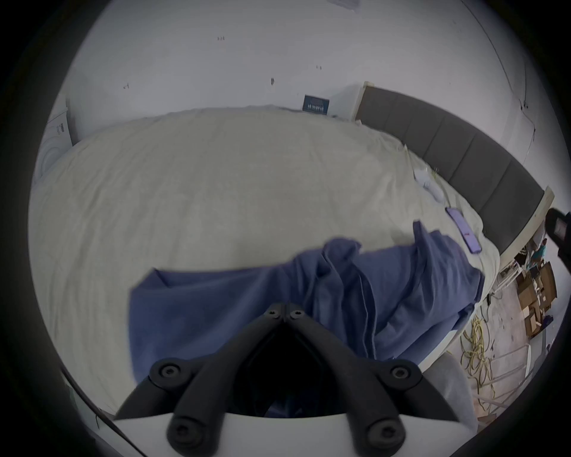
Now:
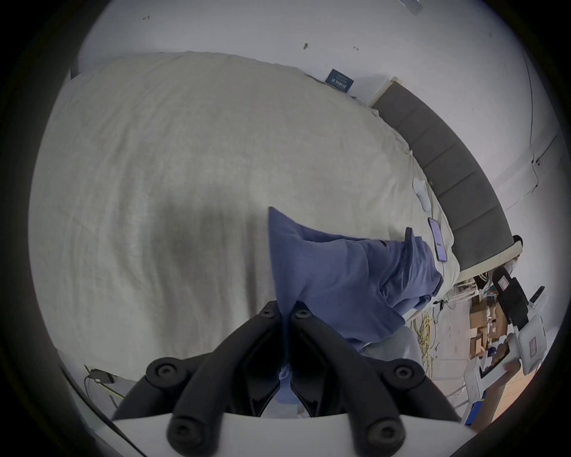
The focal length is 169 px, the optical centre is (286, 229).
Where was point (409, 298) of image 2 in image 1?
[442, 320]
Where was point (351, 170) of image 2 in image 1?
[323, 178]
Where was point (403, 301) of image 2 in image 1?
[432, 329]
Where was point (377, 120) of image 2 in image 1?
[360, 128]
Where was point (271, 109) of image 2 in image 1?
[228, 144]
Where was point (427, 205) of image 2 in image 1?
[439, 194]
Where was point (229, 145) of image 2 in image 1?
[175, 186]
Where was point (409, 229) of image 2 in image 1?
[416, 224]
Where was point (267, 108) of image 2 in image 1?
[223, 144]
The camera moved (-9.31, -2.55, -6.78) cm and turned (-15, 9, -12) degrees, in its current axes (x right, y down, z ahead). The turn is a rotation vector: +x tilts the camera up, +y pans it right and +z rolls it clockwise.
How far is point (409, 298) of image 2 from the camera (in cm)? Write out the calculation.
Same point in image 1: (442, 320)
Lens distortion: too large to triangulate
Depth ~ 24.6 cm
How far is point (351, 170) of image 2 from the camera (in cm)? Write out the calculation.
Same point in image 1: (323, 178)
Lens distortion: too large to triangulate
Depth ~ 34.2 cm
